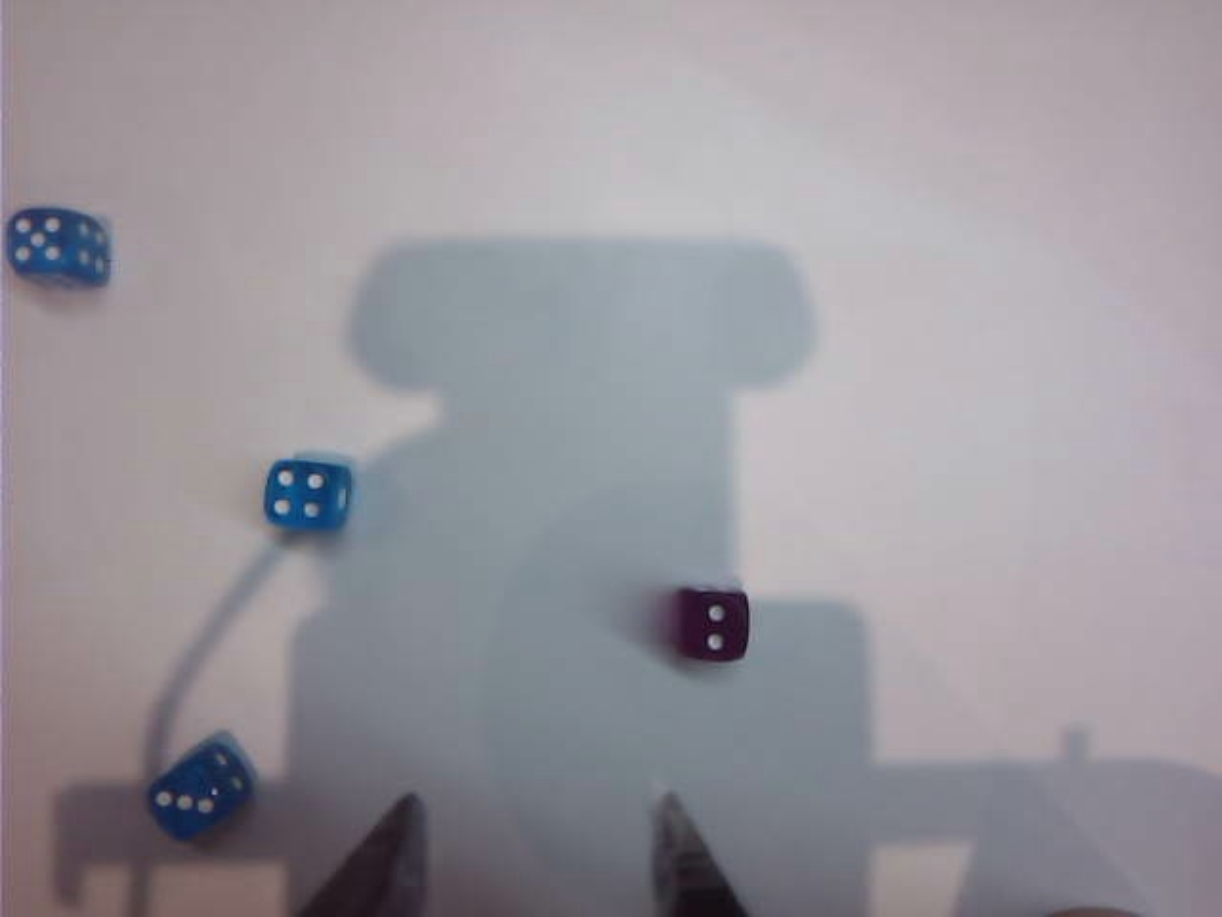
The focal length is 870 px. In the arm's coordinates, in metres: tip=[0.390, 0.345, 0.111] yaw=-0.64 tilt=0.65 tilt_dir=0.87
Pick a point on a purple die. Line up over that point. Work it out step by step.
Purple die: pixel (711, 623)
Where the gripper would land: (561, 694)
Offset right in the picture ≈ 0.026 m
Offset up in the picture ≈ 0.014 m
Picture right, in the arm's axes = (cos(yaw), sin(yaw)) = (cos(-0.64), sin(-0.64)) = (0.802, -0.597)
Picture up, in the arm's axes = (-sin(yaw), cos(yaw)) = (0.597, 0.802)
Move = offset right · picture right + offset up · picture up = 0.026 · (0.802, -0.597) + 0.014 · (0.597, 0.802) = (0.029, -0.004) m
New position = tip + move = (0.390, 0.345) + (0.029, -0.004) = (0.419, 0.341) m
Length of the move = √(0.029² + (-0.004)²) = 0.029 m
Lined up before moving (within 0.02 m)? 0.029 ≥ 0.02, so no
